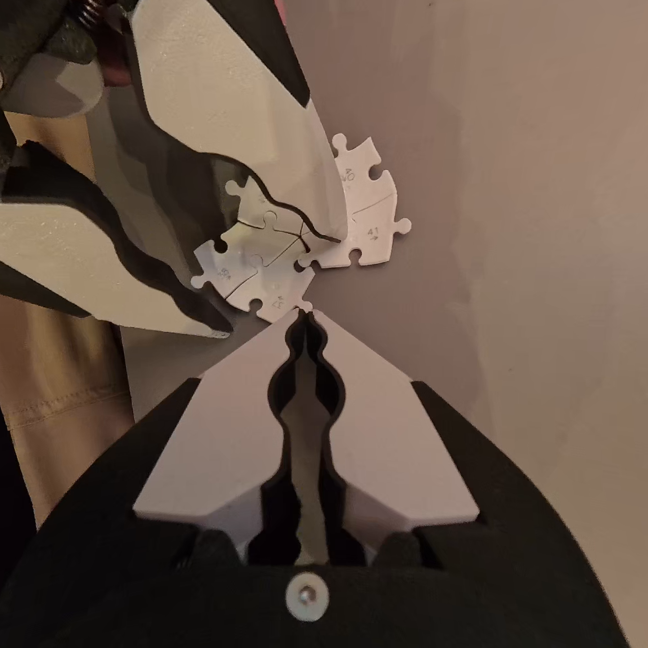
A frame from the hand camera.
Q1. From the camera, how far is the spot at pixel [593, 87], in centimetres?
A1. Its depth is about 14 cm.

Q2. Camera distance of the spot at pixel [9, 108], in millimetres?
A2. Estimated at 87 mm.

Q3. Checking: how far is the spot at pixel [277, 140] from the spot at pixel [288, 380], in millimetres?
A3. 66 mm

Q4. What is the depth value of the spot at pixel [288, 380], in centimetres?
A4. Estimated at 10 cm.

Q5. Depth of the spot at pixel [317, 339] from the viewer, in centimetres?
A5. About 12 cm.

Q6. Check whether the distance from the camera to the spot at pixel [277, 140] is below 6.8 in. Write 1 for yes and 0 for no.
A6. 1

